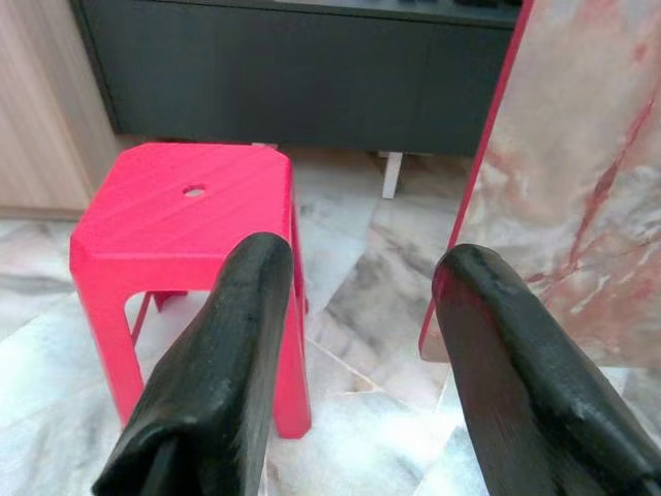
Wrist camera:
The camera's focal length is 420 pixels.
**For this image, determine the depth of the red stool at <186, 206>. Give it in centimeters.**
About 60.2 cm

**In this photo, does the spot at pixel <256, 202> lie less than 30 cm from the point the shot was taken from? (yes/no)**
No

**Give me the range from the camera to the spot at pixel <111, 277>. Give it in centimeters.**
About 52.3 cm

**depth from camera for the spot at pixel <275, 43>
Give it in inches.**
About 36.7 in

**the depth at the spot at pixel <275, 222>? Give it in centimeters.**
About 57.5 cm

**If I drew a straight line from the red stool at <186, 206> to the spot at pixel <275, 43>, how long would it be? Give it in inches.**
About 20.5 in

